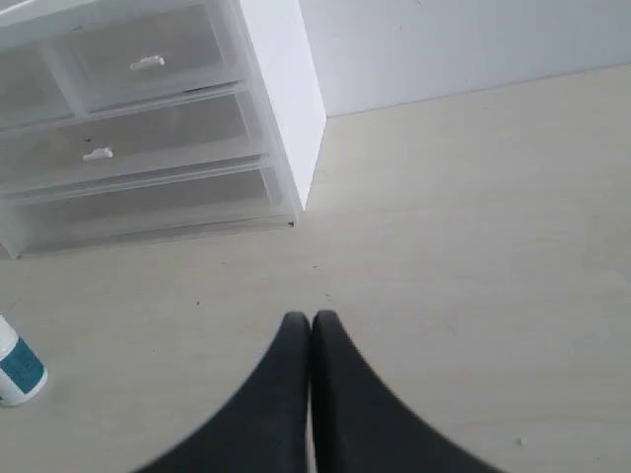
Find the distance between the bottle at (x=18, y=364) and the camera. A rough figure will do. roughly 0.36m
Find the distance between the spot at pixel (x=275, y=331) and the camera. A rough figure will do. roughly 0.37m
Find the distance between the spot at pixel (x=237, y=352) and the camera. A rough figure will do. roughly 0.36m
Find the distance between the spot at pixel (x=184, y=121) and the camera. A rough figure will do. roughly 0.46m
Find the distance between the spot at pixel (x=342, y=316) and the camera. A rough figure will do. roughly 0.37m
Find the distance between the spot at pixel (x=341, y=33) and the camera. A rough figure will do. roughly 0.60m
